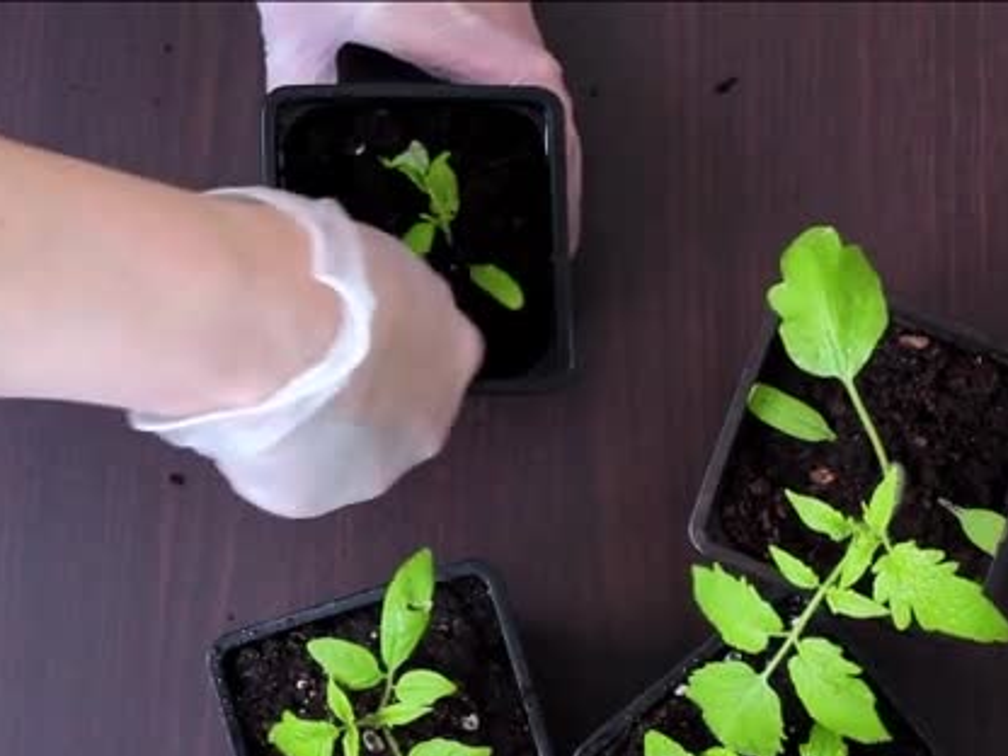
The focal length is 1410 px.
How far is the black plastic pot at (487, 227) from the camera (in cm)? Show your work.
Endpoints: (265, 180), (566, 180)
Physical size ≈ 13.5 cm
Apparent size = 566 - 265 = 301 px
Depth = focal length × physical size / apparent size = 1410 × 13.5 / 301 = 63.2 cm
